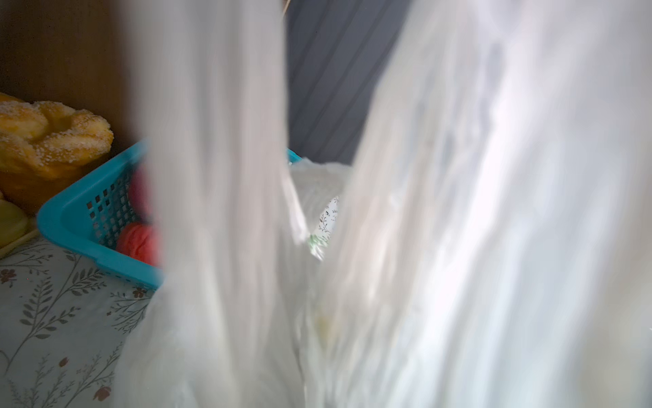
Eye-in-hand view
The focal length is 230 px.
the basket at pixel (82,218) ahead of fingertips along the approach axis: 5.7 in
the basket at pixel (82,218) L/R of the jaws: Left
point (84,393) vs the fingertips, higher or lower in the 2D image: Lower
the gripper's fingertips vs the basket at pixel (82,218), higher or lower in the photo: Lower
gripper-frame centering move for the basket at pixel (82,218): Left: 9.7 in, then down: 1.1 in
